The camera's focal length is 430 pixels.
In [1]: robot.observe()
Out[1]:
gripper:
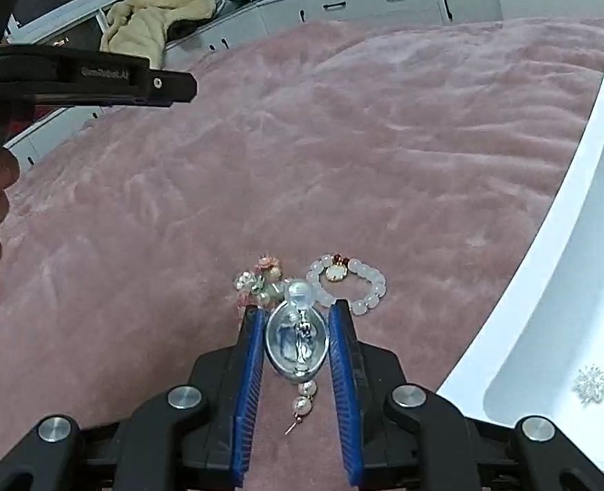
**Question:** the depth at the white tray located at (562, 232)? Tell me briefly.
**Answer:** Looks like 0.154 m.

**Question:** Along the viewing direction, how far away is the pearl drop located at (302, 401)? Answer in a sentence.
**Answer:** It's 0.253 m away.

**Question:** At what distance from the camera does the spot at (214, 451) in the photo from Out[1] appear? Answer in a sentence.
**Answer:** It's roughly 0.068 m from the lens.

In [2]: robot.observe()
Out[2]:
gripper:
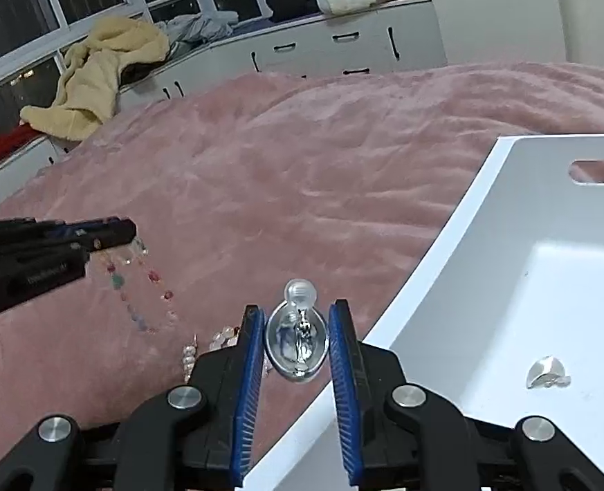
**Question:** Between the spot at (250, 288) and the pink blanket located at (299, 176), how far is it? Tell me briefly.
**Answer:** About 0.201 m apart.

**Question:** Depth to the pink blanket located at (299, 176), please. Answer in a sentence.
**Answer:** I'd estimate 0.550 m.

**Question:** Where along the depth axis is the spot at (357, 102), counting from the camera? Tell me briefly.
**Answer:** Estimated at 0.687 m.

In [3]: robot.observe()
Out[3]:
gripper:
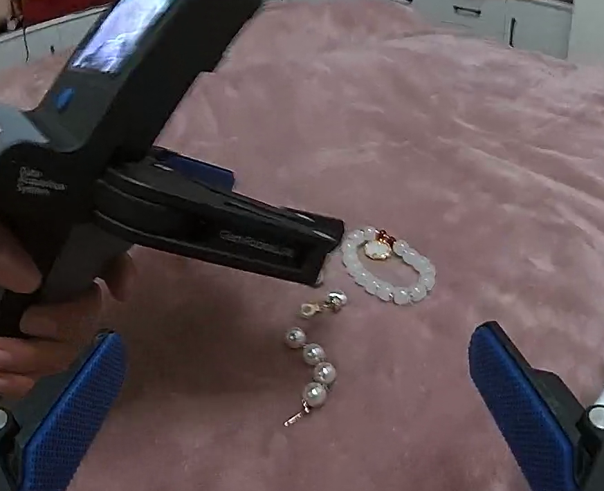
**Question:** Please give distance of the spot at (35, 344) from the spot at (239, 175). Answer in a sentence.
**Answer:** I'd say 0.237 m.

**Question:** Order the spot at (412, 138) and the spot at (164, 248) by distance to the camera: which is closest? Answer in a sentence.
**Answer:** The spot at (164, 248) is closer to the camera.

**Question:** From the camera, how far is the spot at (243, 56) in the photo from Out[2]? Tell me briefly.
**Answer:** About 2.037 m from the camera.

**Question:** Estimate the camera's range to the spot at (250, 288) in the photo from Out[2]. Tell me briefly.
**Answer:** Maybe 0.404 m.

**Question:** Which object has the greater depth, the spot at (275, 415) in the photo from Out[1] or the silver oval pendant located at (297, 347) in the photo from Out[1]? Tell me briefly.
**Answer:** the spot at (275, 415) in the photo from Out[1]

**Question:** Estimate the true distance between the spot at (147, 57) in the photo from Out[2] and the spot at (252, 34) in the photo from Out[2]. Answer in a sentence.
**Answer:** It's about 0.551 m.

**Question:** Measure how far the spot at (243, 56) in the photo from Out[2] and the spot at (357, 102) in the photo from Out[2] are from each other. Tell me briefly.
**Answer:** Straight line: 1.589 m.

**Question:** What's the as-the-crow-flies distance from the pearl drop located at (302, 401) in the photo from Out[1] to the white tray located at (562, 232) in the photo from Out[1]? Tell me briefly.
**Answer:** Estimated: 0.178 m.

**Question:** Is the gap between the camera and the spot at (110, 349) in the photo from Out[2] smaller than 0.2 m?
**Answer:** no

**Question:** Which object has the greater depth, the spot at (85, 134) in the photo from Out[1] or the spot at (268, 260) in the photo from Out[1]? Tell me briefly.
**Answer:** Farther: the spot at (85, 134) in the photo from Out[1]

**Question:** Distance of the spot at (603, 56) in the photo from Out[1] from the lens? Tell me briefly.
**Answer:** Maybe 0.392 m.

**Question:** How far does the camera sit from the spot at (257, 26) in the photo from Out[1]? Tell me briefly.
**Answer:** Roughly 2.083 m.

